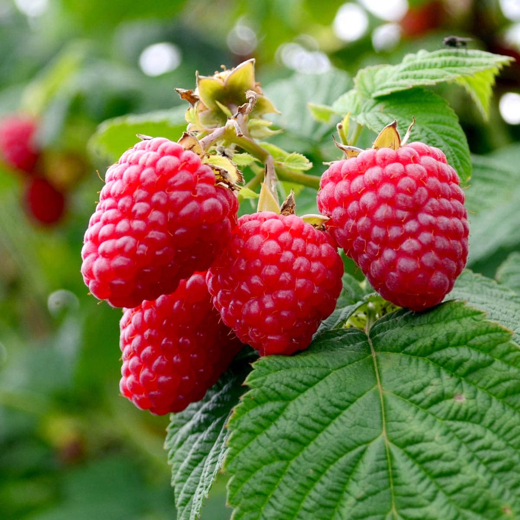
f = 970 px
1. What is the depth value of the raspberry cluster near 258,260? Round it.
0.14m
2. How wide does the raspberry near 154,223 measure? Round it.
0.02m
3. Which has more distance from the camera: the small fly on leaf near 456,41 or the raspberry near 154,223?
The small fly on leaf
4. How long is the raspberry cluster near 258,260 in reality? Round it.
0.05m
